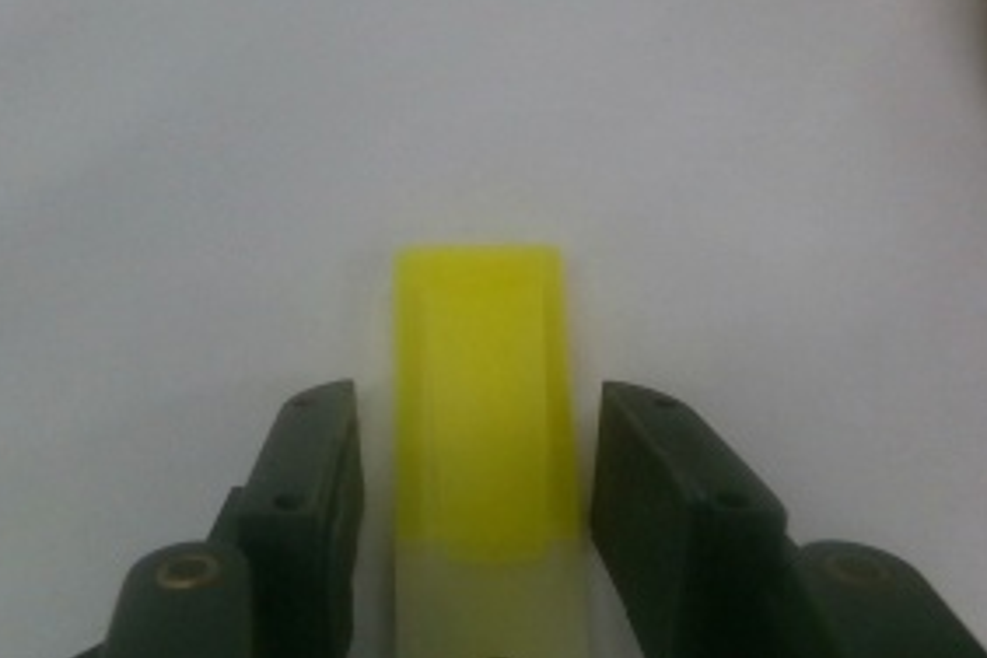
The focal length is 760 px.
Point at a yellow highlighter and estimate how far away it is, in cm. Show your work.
Pixel: (484, 400)
Edge pixels: (393, 534), (582, 530)
Span in pixels = sqrt((582 - 393)^2 + (534 - 530)^2) = 189 px
True span: about 2.4 cm
Depth = focal length * true span / span in pixels = 760 * 2.4 / 189 = 9.7 cm
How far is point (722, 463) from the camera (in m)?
0.075
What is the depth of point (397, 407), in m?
0.102
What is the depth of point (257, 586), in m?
0.071
